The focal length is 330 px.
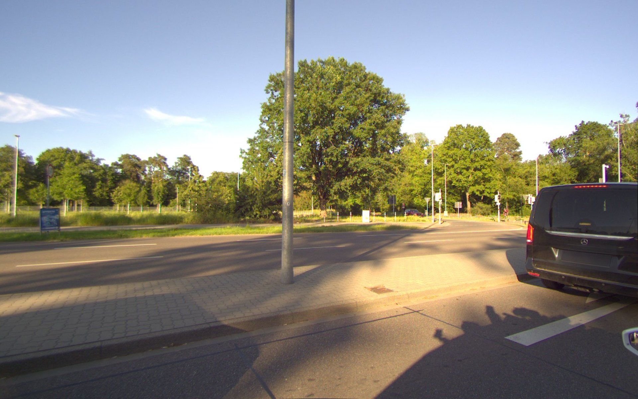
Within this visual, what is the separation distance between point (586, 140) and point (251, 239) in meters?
80.2

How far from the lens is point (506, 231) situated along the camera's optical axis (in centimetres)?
1864

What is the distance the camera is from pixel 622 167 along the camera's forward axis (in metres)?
52.4

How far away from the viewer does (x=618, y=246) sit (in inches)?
179

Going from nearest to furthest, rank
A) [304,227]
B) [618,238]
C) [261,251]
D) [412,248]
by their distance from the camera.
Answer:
[618,238] < [261,251] < [412,248] < [304,227]

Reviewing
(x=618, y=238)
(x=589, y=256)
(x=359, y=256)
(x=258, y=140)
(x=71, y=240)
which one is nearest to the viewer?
(x=618, y=238)

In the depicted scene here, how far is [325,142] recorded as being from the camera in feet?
130

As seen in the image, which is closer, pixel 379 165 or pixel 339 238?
pixel 339 238

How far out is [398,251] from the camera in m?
9.93

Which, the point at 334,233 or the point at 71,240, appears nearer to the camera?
the point at 71,240

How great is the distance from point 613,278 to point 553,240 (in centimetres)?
87

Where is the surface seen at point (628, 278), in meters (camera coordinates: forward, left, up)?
(4.44, -4.17, -1.00)

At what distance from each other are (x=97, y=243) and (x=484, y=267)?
38.4 ft

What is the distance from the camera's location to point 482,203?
248 feet

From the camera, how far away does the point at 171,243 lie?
1122 centimetres

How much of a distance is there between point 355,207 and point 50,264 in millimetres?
47908

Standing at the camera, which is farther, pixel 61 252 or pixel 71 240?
pixel 71 240

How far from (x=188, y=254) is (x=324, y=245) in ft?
14.3

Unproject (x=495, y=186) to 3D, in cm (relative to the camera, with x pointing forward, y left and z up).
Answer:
(7990, -4253, 365)

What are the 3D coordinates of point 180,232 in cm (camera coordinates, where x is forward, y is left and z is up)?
(1553, 669, -140)

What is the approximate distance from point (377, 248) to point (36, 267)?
866cm

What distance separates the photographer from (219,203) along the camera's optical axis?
1063 inches

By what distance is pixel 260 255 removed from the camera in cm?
869
